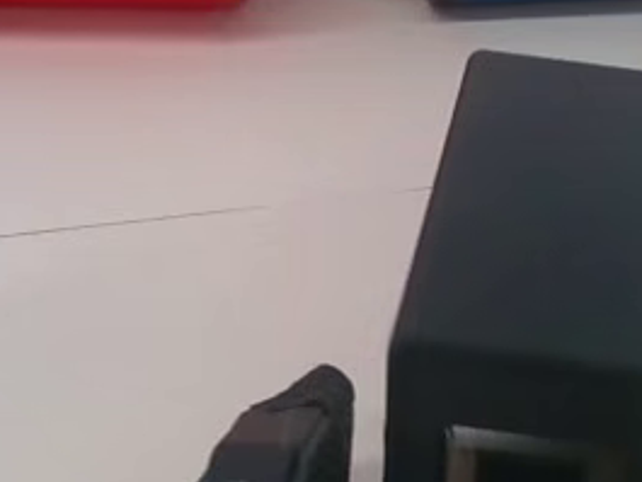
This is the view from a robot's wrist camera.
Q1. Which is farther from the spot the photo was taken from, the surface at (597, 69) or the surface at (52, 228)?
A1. The surface at (52, 228)

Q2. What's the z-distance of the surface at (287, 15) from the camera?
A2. 271 millimeters

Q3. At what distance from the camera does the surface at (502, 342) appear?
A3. 71 millimeters

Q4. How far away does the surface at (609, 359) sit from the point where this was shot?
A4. 69 millimeters

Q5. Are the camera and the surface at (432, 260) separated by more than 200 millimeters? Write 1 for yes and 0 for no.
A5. 0

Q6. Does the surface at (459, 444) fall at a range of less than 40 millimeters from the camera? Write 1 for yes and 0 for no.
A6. 0

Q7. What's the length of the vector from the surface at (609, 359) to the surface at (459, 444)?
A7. 14 millimeters

